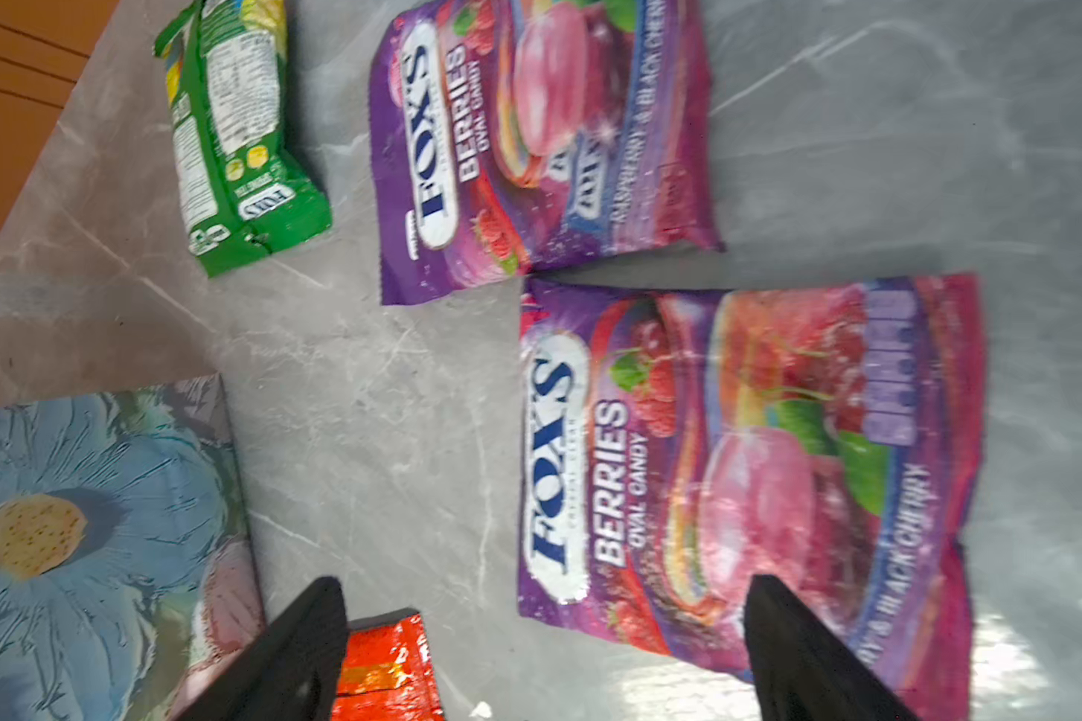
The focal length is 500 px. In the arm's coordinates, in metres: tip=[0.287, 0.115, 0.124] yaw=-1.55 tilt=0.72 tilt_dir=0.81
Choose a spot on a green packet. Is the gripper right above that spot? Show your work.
Green packet: at (232, 115)
Where the gripper would land: (667, 483)
Offset right in the picture ≈ -0.254 m
Offset up in the picture ≈ 0.162 m
Picture right, in the arm's axes = (cos(yaw), sin(yaw)) = (cos(-1.55), sin(-1.55)) = (0.021, -1.000)
Picture up, in the arm's axes = (-sin(yaw), cos(yaw)) = (1.000, 0.021)
Move = offset right × picture right + offset up × picture up = -0.254 × (0.021, -1.000) + 0.162 × (1.000, 0.021) = (0.157, 0.257) m
New position = tip + move = (0.287, 0.115) + (0.157, 0.257) = (0.444, 0.372) m
Length of the move = √(0.157² + 0.257²) = 0.301 m
Lined up (within 0.02 m)? 0.301 ≥ 0.02, so no
